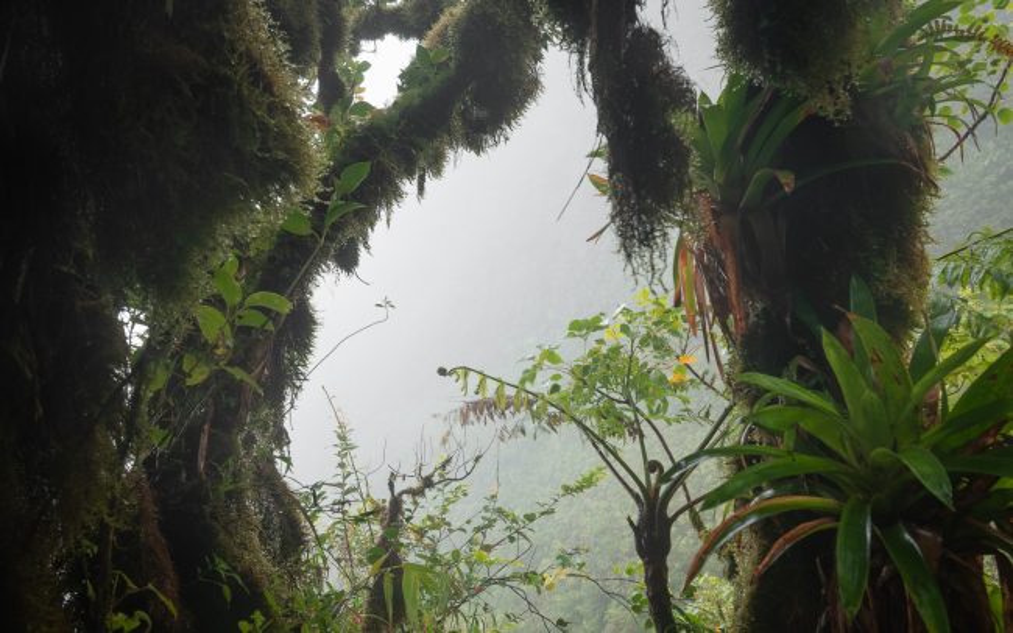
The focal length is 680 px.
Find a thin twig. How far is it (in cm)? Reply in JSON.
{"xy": [982, 114], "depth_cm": 159.4}
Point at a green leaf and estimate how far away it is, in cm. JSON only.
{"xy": [751, 519], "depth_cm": 125.2}
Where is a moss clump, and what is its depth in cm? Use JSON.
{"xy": [645, 145], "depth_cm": 148.2}
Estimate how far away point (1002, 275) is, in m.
1.707
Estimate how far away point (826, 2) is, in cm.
123.5
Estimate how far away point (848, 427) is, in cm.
122.0
